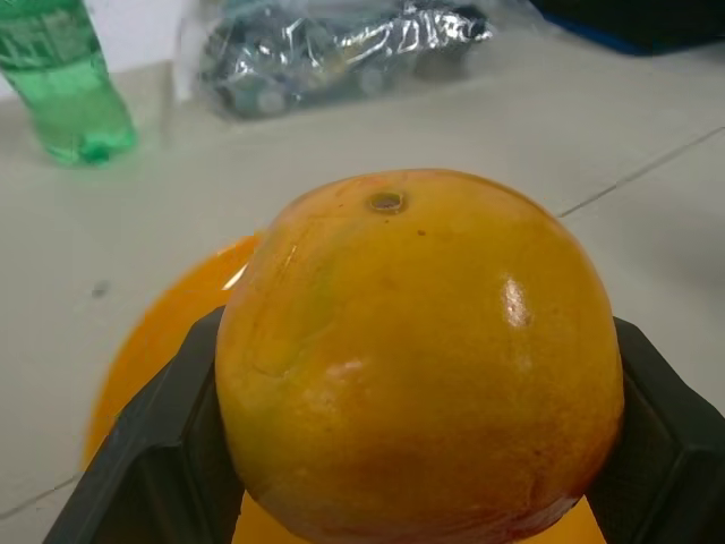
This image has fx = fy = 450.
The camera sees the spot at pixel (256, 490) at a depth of 6 centimeters.
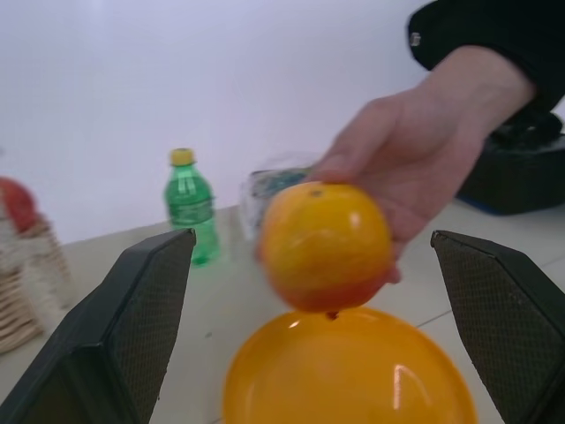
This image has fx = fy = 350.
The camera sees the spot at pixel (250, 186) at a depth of 62 centimeters.
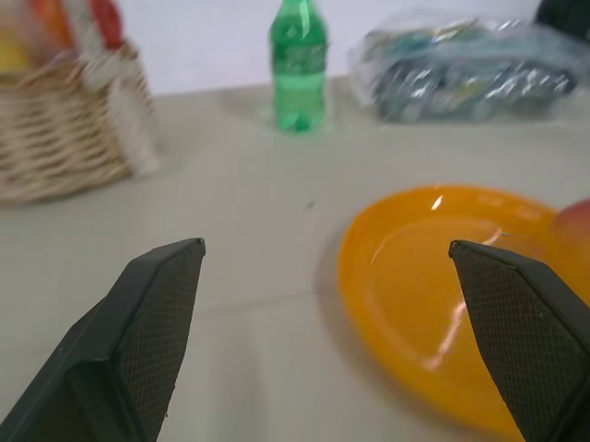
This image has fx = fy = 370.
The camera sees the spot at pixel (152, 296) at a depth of 7 centimeters.
